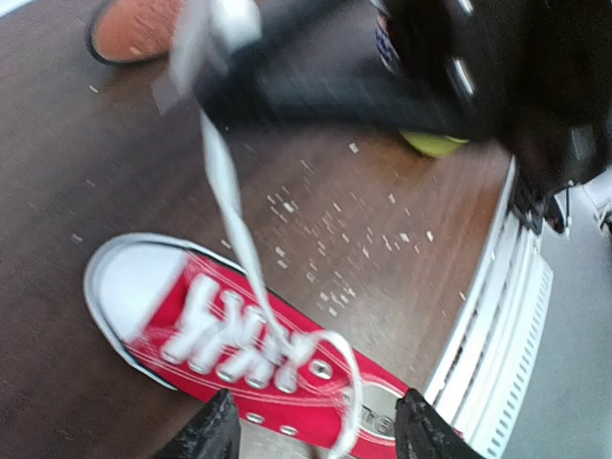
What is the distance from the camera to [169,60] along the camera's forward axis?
28.4cm

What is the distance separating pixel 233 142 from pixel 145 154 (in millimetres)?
78

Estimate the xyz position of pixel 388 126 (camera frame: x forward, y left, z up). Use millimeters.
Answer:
(78, -19, 29)

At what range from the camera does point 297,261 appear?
249 millimetres

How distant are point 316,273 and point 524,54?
0.690ft

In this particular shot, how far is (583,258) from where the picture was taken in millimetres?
415

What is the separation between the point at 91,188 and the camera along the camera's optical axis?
0.211 meters

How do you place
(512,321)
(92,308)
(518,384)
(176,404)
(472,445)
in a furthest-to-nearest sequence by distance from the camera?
1. (512,321)
2. (518,384)
3. (472,445)
4. (176,404)
5. (92,308)

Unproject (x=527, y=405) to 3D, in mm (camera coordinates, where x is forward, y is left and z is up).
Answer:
(266, -233, -182)

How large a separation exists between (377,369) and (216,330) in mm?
95

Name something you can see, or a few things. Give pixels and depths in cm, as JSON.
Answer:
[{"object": "white slatted rail", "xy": [492, 325], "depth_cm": 29.1}]

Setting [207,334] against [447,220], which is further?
[447,220]

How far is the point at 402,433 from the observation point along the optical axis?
86 mm

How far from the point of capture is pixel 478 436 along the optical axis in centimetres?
23.6

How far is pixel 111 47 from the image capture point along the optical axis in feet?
0.740

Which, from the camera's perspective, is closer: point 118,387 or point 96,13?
point 118,387

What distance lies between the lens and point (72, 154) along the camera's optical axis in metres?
0.213

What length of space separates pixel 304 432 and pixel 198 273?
0.110m
